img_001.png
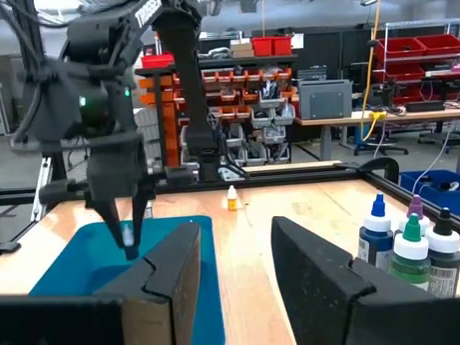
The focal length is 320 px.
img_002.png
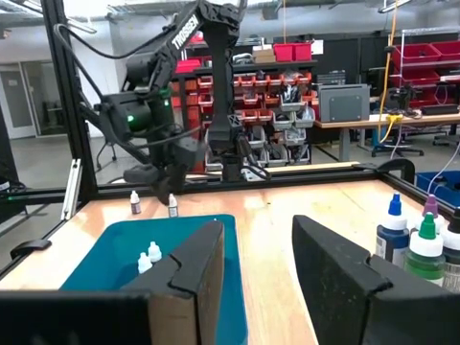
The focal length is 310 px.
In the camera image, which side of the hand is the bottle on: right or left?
Right.
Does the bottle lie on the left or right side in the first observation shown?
Right.
